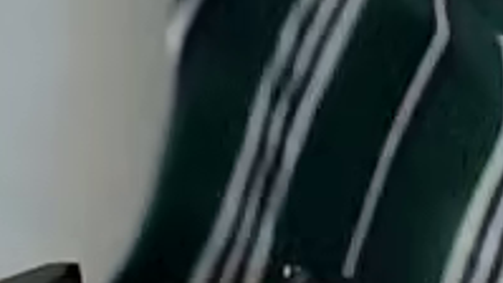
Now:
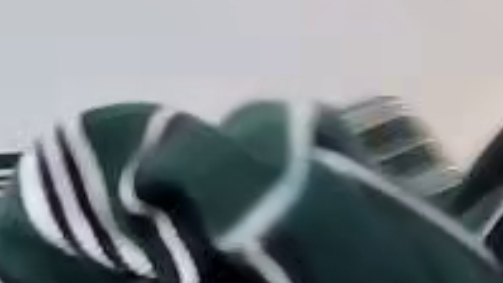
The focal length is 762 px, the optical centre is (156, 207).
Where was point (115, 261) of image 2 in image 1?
moved
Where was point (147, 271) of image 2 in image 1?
moved
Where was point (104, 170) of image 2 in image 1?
moved
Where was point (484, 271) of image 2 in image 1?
on the gripper
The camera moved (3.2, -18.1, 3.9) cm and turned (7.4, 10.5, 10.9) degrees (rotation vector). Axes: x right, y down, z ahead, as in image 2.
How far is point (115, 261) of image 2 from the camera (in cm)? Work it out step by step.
Match in image 1: it moved, so can't triangulate
Depth ≈ 8.9 cm
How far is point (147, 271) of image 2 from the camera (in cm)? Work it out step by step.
Match in image 1: it moved, so can't triangulate
Depth ≈ 8.7 cm
